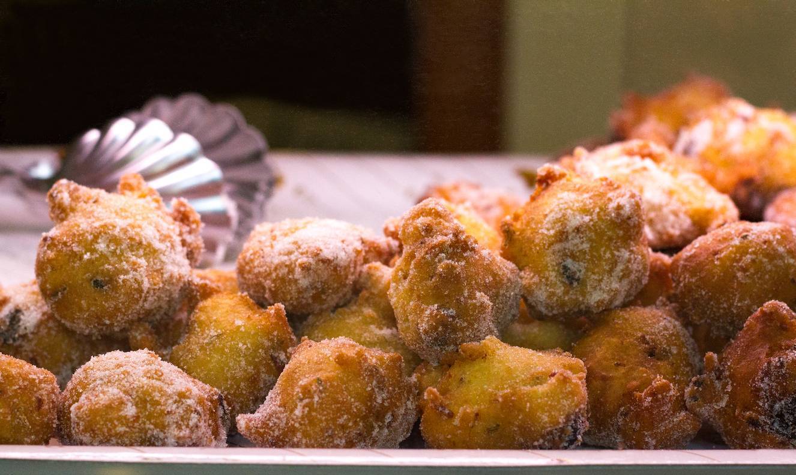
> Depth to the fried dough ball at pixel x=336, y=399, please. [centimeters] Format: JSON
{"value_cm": 42}
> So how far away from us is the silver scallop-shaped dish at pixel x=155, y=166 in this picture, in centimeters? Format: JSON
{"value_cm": 65}
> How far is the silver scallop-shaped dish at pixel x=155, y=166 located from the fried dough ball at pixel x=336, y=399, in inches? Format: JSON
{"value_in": 10}
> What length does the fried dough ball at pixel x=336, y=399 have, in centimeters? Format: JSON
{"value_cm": 6}
